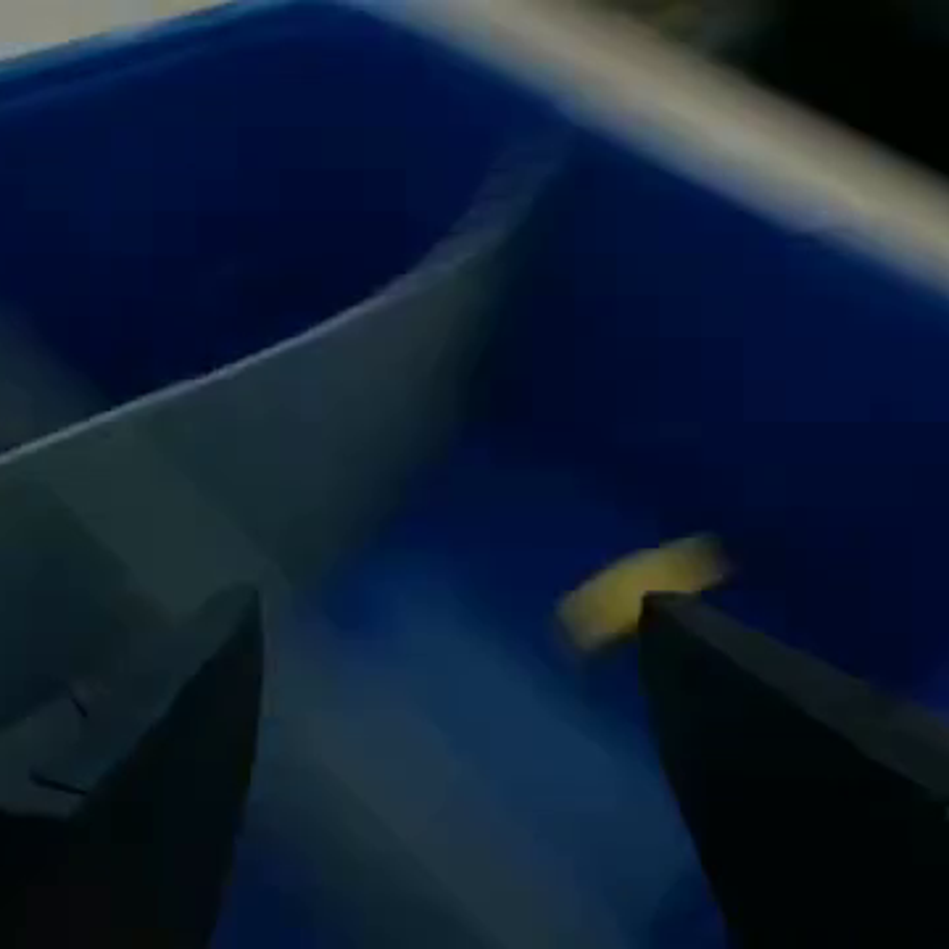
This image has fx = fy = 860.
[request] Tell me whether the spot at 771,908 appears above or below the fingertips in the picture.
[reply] The spot at 771,908 appears below the fingertips in the picture.
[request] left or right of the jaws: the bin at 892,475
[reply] Going by the photo, right.
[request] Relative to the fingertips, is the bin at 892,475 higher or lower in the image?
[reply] In the image, the bin at 892,475 appears higher than the fingertips.
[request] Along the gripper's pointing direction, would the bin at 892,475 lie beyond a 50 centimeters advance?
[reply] No
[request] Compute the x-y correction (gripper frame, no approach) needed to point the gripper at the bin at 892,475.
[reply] Shift 20.1 centimeters to the right and 6.5 centimeters down.
